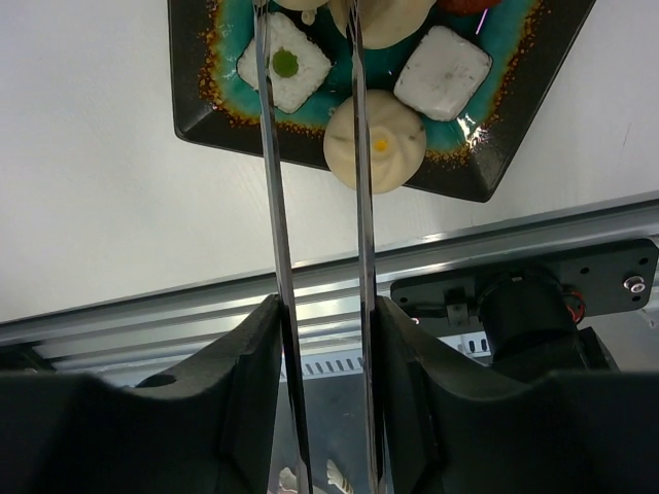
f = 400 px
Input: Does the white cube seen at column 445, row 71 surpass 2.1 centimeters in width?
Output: Yep
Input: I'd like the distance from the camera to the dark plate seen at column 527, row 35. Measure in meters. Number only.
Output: 0.208
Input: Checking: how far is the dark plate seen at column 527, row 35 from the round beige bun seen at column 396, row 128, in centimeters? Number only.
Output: 8.2
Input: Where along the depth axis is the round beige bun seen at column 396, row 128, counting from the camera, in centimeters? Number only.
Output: 21.7
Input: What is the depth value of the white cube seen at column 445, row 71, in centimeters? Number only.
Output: 20.7
